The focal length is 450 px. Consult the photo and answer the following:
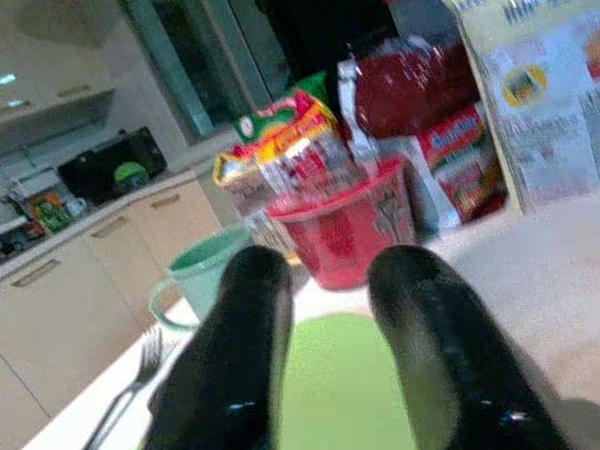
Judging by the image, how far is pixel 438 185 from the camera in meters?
0.40

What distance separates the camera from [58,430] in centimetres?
38.3

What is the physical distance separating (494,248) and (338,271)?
0.17 m

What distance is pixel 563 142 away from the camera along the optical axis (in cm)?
27.8

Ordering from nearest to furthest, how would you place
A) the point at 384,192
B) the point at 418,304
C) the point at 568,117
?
the point at 418,304 → the point at 568,117 → the point at 384,192

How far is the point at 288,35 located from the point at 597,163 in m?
0.41

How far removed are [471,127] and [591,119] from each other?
123mm

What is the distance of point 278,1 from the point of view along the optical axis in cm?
56.1

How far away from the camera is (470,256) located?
0.23 meters

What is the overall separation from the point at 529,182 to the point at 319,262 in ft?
0.58

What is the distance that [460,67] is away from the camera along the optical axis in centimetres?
36.8

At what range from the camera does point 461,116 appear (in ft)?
1.25

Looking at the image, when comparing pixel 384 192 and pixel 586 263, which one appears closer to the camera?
pixel 586 263

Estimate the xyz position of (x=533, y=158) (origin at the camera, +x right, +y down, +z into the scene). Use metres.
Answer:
(0.153, -0.043, 0.292)

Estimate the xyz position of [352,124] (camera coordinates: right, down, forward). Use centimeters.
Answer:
(5.4, -10.2, 45.2)

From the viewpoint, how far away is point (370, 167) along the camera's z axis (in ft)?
1.36

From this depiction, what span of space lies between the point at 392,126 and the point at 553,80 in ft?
0.51

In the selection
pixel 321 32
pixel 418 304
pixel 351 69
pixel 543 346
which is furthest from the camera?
pixel 321 32

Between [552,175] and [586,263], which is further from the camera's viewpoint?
[552,175]

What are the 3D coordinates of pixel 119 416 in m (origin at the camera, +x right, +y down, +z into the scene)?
(-0.148, 0.158, 0.365)

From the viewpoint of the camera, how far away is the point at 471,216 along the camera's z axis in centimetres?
40.5

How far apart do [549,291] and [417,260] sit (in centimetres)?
17.7

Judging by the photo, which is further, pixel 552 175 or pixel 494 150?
pixel 494 150
